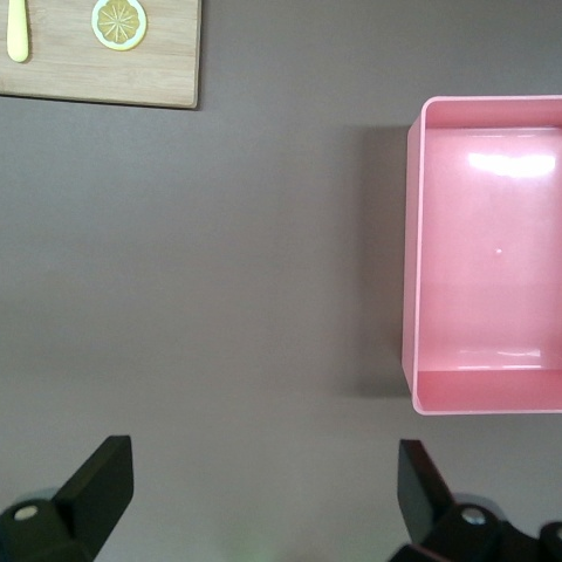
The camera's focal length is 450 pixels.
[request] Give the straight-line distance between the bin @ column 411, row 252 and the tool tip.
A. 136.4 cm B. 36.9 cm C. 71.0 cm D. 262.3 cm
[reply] B
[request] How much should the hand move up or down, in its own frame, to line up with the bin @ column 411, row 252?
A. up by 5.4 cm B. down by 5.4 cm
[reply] A
